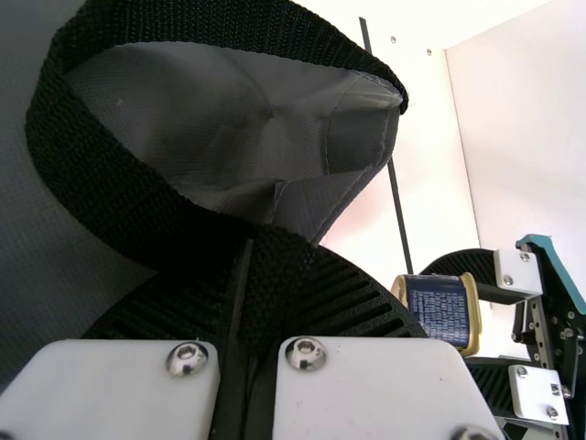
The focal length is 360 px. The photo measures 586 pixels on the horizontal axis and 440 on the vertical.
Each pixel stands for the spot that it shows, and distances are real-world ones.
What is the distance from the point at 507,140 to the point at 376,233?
411 millimetres

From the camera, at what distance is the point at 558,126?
669 mm

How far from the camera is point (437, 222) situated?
675 mm

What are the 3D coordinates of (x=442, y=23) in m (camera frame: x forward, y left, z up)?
(0.678, -0.287, 0.366)

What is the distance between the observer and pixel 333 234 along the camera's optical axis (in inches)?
19.09

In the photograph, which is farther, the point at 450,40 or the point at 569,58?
the point at 450,40

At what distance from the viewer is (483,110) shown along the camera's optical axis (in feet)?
2.491

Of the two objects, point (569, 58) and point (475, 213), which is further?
point (475, 213)

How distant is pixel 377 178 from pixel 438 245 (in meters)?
0.208

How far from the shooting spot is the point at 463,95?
0.786 m

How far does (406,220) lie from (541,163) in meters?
0.329

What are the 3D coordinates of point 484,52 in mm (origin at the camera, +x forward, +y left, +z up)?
(745, -404, 341)

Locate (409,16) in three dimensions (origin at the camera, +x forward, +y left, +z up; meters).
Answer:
(0.626, -0.206, 0.351)

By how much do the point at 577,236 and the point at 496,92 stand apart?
324 millimetres

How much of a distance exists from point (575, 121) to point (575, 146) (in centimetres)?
4.5

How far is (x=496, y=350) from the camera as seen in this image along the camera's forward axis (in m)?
0.775

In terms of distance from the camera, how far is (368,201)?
0.543 m

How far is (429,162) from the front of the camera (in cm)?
68.3

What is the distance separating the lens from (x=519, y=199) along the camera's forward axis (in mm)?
731

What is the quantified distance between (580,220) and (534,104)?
23.9cm
